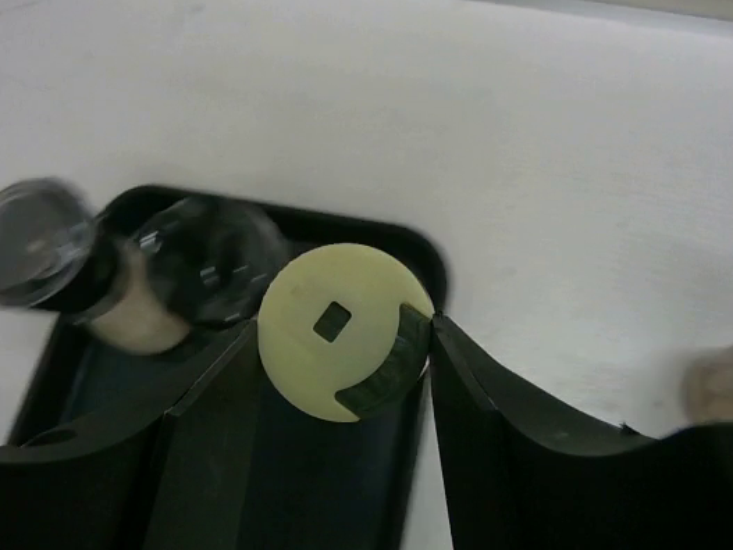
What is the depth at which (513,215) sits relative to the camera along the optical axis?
358mm

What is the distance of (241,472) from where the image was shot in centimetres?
11.8

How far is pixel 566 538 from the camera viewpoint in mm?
56

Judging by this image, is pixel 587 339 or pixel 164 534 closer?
pixel 164 534

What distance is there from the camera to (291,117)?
1.311 ft

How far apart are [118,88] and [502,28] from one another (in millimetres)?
302

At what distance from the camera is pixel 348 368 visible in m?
0.139

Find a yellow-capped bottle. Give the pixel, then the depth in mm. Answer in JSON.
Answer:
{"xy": [334, 340], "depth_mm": 140}

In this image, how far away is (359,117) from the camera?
0.393 metres

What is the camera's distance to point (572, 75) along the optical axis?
38.5cm

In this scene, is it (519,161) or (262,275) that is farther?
(519,161)

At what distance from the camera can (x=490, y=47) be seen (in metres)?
0.399

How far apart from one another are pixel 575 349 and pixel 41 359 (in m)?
0.333

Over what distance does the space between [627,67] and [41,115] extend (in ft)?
1.467

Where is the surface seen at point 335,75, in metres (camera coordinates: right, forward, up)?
(-0.023, 0.407, 0.150)

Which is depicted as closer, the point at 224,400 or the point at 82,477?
the point at 82,477

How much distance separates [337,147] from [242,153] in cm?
7.0

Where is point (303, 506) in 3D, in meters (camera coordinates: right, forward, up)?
(-0.036, 0.318, -0.133)
